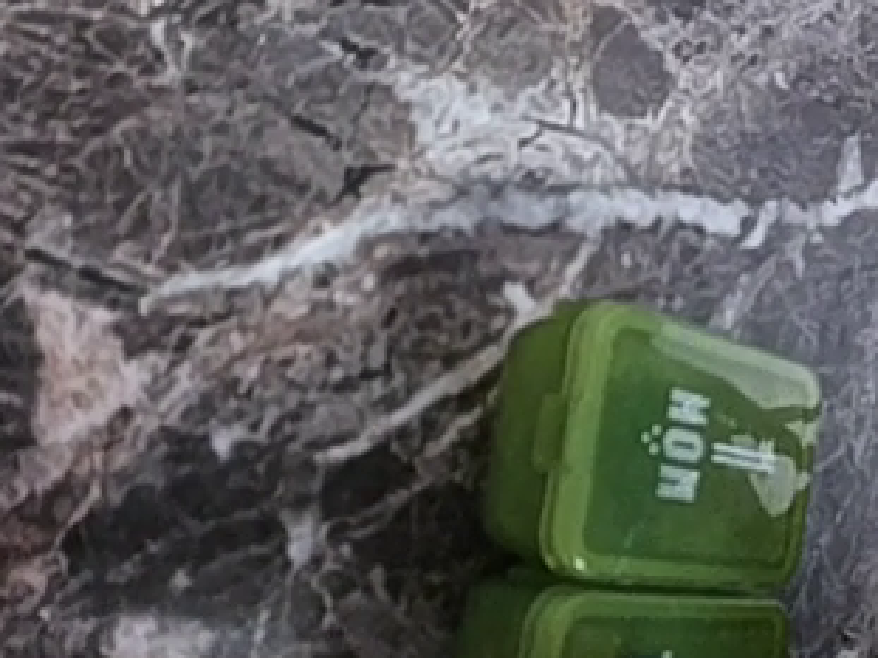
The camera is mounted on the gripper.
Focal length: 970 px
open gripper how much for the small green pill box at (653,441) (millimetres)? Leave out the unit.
29

